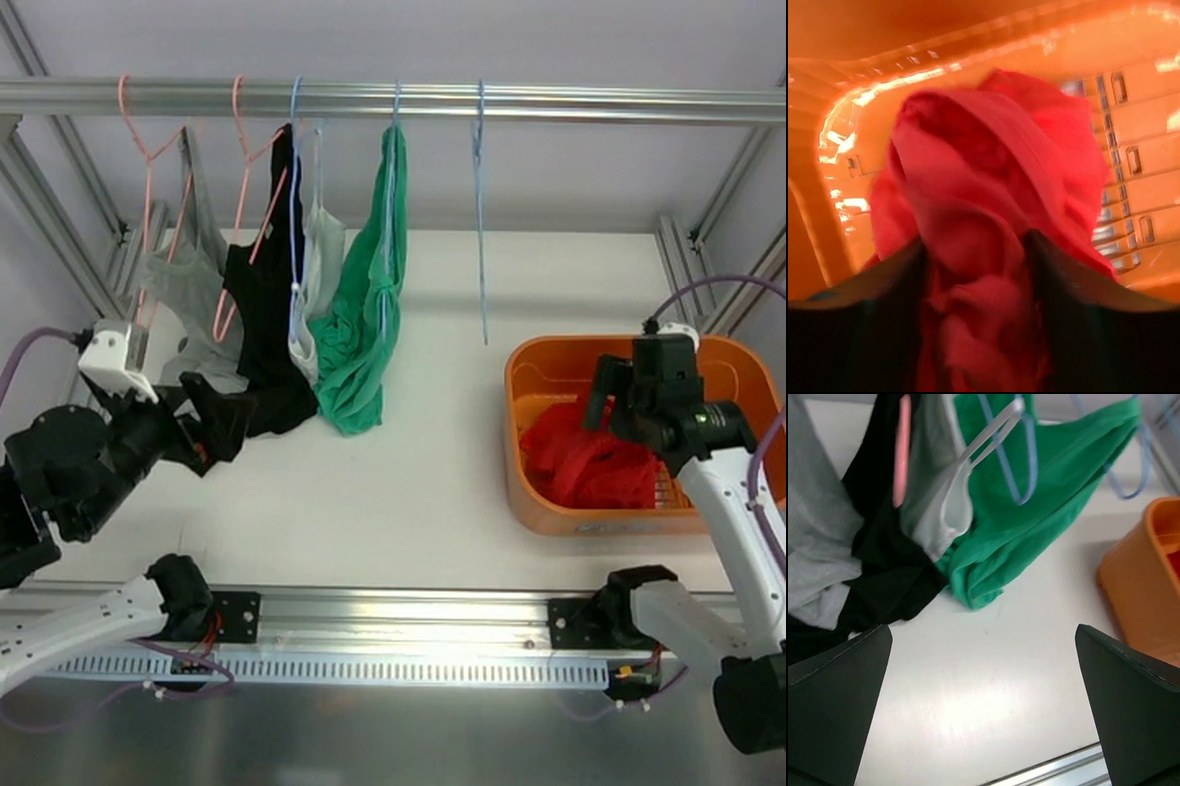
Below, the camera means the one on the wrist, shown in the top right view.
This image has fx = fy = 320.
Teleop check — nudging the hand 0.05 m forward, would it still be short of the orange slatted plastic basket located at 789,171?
yes
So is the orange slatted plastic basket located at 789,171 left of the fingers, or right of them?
left
